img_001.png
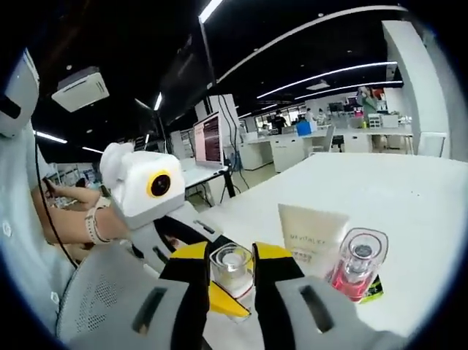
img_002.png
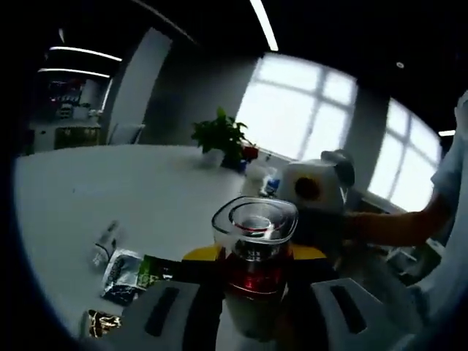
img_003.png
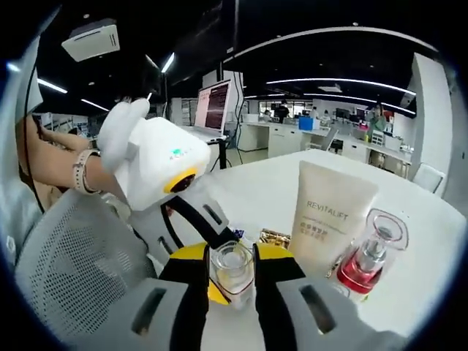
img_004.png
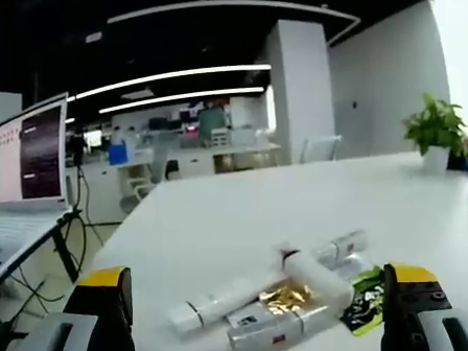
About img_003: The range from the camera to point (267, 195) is 0.425 metres.
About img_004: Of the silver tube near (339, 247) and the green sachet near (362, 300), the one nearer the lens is the green sachet.
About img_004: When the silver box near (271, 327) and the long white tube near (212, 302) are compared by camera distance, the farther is the long white tube.
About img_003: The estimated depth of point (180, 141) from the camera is 0.096 metres.
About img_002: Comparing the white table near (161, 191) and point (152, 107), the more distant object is point (152, 107).
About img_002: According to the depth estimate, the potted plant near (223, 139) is 0.901 metres from the camera.
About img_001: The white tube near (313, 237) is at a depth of 0.099 metres.
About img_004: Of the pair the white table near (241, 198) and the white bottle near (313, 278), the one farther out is the white table.
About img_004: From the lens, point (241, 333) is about 0.194 metres away.
